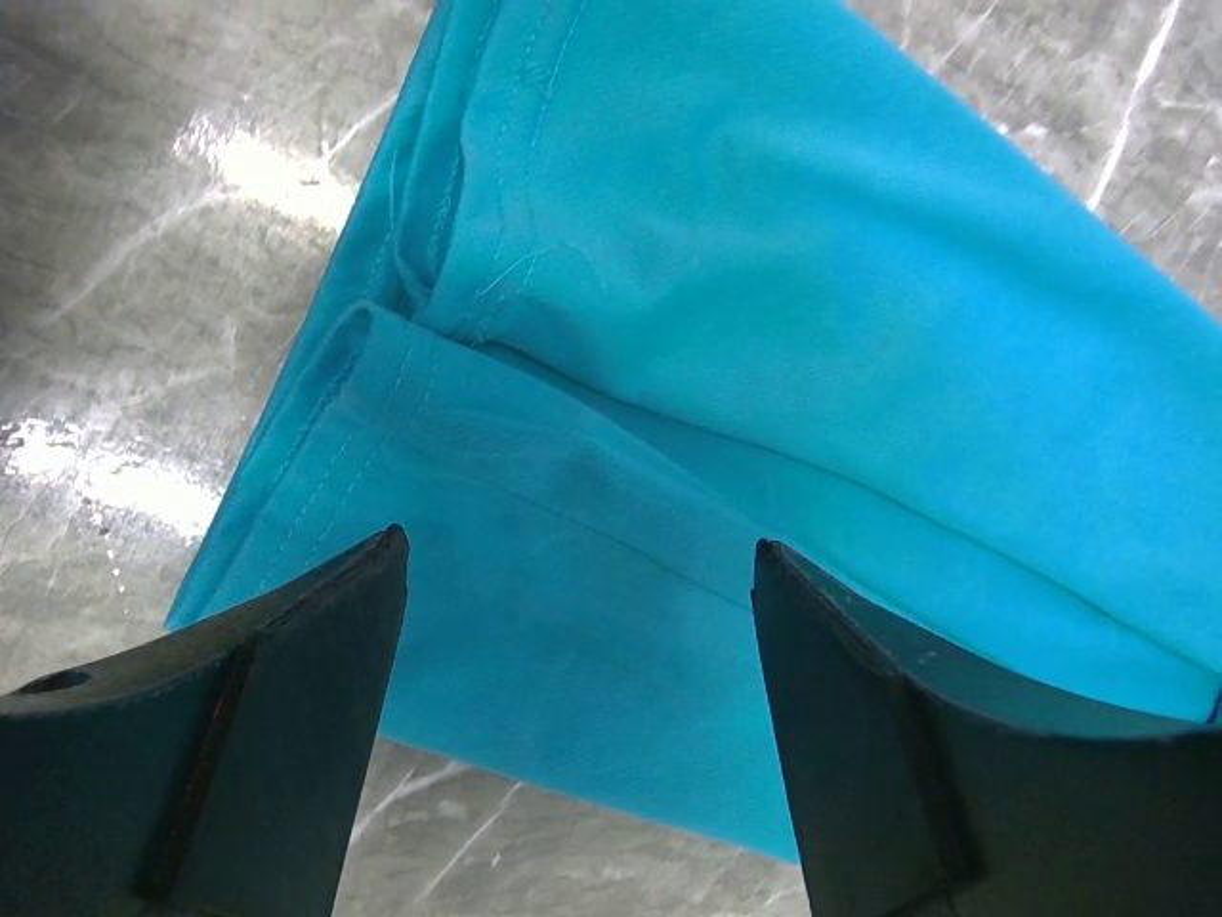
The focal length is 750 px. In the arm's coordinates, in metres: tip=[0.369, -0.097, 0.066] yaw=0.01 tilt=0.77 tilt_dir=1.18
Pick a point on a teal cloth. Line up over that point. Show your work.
Teal cloth: pixel (690, 281)
Where the gripper would land: (525, 502)
Gap right in the image: about 0.045 m
Gap up in the image: about 0.056 m
Image right, in the arm's axes = (cos(yaw), sin(yaw)) = (cos(0.01), sin(0.01)) = (1.000, 0.010)
Image up, in the arm's axes = (-sin(yaw), cos(yaw)) = (-0.010, 1.000)
Move = gap right * image right + gap up * image up = 0.045 * (1.000, 0.010) + 0.056 * (-0.010, 1.000) = (0.044, 0.056) m
Goal = tip + move = (0.369, -0.097) + (0.044, 0.056) = (0.413, -0.041) m
Length of the move = sqrt(0.044^2 + 0.056^2) = 0.071 m
Lined up before the move (within 0.02 m)? 0.071 >= 0.02, so no
